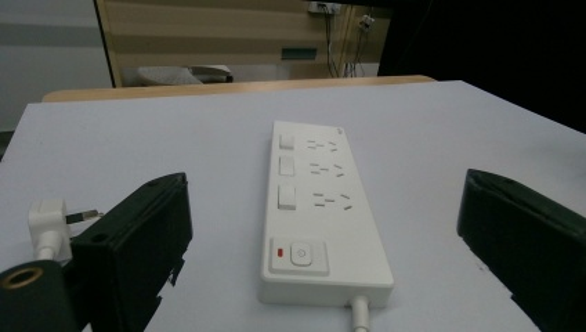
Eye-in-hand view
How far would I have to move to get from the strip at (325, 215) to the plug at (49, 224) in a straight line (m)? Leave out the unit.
0.183
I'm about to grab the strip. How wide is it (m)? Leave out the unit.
0.084
